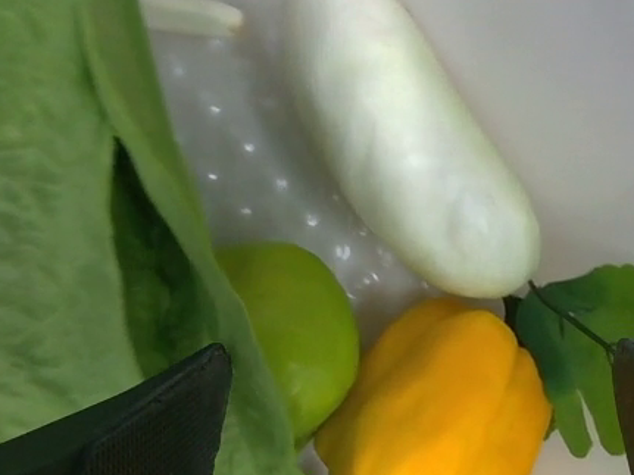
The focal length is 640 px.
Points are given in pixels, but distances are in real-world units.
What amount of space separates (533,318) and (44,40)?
17.5cm

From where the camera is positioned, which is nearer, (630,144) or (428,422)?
(630,144)

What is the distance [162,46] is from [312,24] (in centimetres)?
6.2

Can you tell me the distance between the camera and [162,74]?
0.244 meters

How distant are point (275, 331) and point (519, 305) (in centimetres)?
9.7

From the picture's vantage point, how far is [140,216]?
0.556 feet

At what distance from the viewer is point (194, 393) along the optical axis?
0.128 meters

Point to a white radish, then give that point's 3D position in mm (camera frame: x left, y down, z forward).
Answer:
[409,141], at (-30, -30, 202)

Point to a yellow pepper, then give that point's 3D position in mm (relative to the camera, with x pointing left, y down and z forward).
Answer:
(446, 428), at (-42, 63, 201)

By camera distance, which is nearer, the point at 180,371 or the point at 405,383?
the point at 180,371

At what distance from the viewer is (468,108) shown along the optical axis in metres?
0.215

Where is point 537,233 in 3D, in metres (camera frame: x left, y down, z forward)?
(-0.078, -0.002, 0.216)

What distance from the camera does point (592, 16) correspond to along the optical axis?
0.152 m

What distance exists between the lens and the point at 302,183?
0.255 m

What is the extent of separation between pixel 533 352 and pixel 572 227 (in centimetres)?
4.8

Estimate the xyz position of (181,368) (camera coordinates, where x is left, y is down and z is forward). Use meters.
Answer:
(0.026, 0.026, 0.128)

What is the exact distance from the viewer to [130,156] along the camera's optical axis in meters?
0.160

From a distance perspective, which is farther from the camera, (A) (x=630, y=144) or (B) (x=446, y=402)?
(B) (x=446, y=402)

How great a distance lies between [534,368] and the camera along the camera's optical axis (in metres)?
0.217
